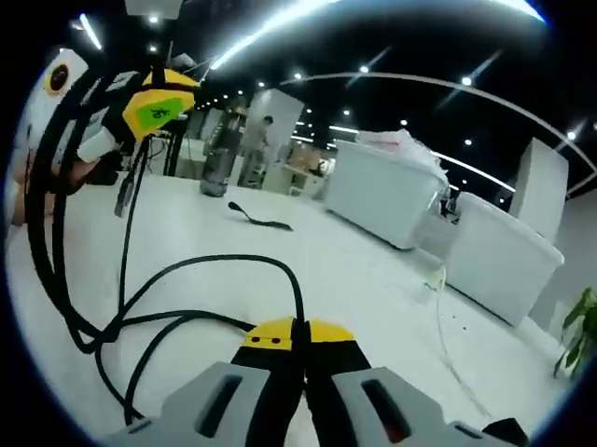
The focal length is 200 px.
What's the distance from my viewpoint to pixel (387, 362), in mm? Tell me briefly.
145 millimeters, roughly.
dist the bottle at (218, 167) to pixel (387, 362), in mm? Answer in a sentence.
I'd say 473 millimeters.
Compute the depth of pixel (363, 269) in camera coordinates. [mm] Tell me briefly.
Roughly 348 millimeters.
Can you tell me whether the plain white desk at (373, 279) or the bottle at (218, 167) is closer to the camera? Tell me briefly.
Should be the plain white desk.
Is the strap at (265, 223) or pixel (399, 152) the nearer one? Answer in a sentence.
The nearer one is the strap at (265, 223).
